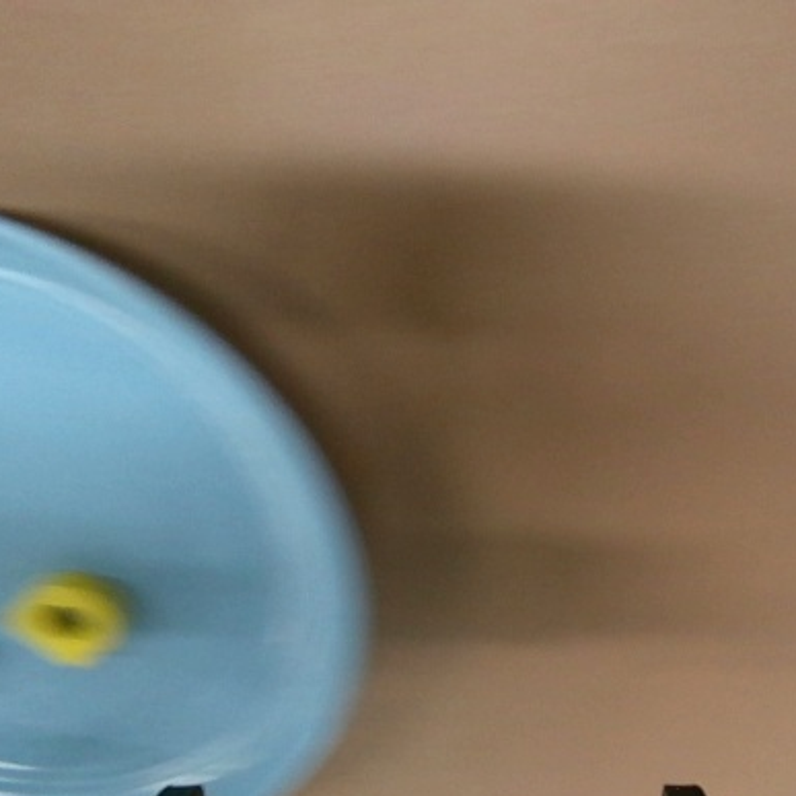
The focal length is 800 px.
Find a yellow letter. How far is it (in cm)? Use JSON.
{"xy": [68, 618], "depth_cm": 22.0}
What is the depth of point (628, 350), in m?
0.205
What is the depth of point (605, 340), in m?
0.203
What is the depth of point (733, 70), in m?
0.176
